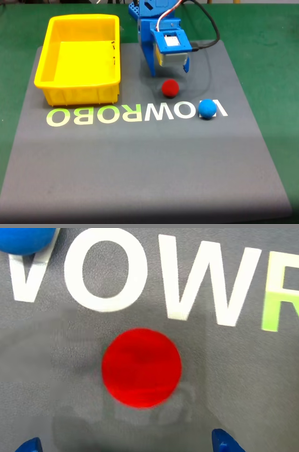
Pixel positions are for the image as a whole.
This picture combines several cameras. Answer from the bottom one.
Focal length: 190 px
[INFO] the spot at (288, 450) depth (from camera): 4.1 inches.
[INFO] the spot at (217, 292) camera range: 4.1 inches.
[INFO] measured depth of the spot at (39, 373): 4.0 inches.
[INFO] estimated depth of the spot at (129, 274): 4.1 inches.
